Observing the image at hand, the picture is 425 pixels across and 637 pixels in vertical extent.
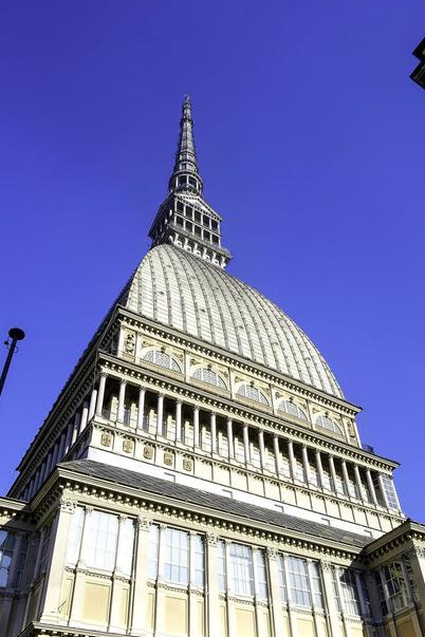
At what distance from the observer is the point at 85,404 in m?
43.5

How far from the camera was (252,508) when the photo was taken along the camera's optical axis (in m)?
38.3

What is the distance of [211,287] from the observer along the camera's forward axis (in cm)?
6479

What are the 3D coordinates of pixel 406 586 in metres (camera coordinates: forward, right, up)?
(34.78, 11.90, -16.48)

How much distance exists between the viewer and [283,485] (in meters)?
44.3

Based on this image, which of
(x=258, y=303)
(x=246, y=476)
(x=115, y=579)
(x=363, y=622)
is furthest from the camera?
(x=258, y=303)

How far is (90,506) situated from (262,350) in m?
31.3

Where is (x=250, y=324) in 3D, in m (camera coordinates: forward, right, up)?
(61.85, 3.88, -0.79)

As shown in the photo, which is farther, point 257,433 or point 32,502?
point 257,433

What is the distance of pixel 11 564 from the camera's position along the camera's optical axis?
99.6ft

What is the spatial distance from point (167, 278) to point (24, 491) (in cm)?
2425

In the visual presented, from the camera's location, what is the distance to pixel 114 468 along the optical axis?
36.0 m

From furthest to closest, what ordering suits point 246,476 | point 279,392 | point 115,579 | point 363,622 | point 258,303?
point 258,303, point 279,392, point 246,476, point 363,622, point 115,579

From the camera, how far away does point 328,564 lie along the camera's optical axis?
35727 mm

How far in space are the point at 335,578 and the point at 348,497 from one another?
12.3 metres

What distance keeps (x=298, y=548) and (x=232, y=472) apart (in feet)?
28.6

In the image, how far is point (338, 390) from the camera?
6113 centimetres

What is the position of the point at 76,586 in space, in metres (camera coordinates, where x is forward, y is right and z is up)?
(26.87, -6.28, -12.40)

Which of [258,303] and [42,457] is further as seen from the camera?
[258,303]

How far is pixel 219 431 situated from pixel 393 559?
1587 centimetres

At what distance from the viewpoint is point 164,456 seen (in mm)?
40423

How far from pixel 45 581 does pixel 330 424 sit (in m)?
33.9

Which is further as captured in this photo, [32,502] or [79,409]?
[79,409]
